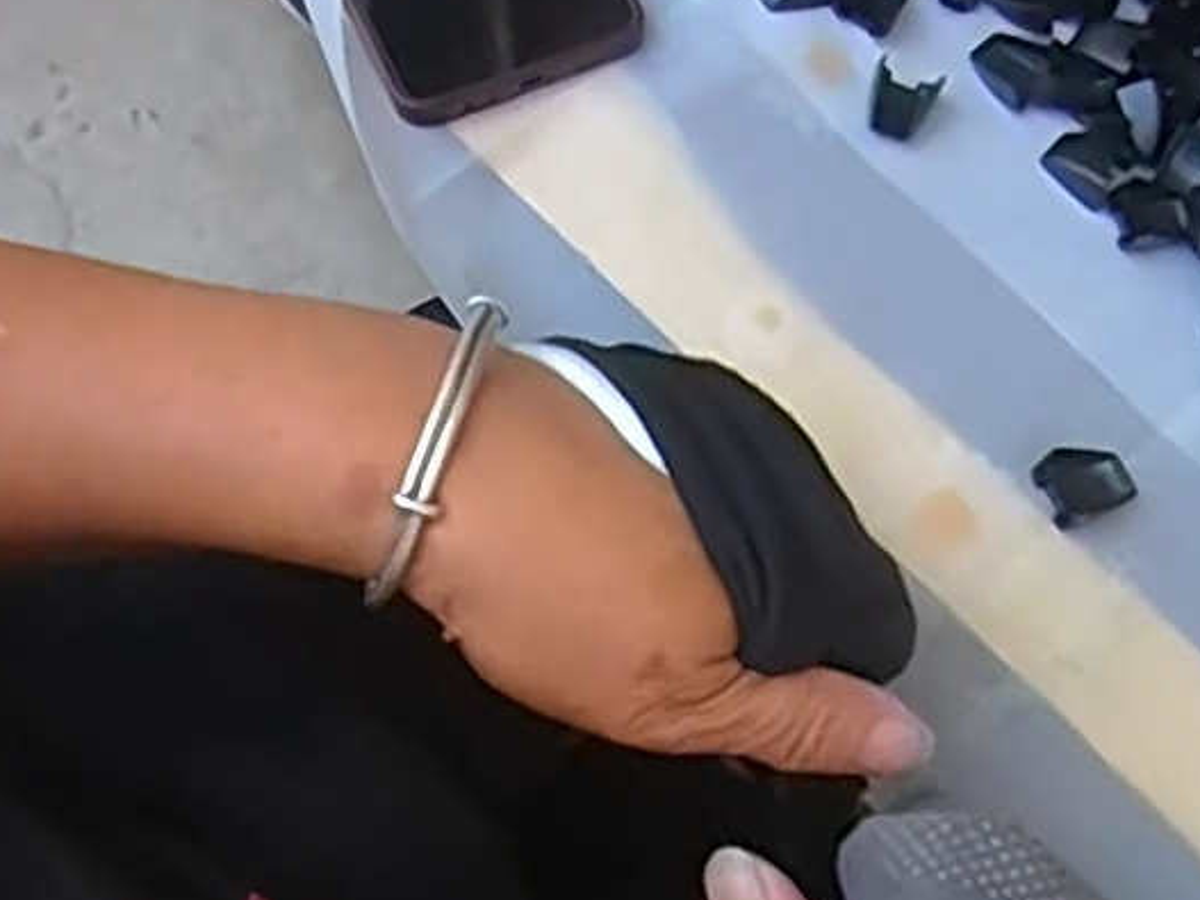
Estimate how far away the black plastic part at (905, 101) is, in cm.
41.7
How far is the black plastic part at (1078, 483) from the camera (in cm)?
37.3
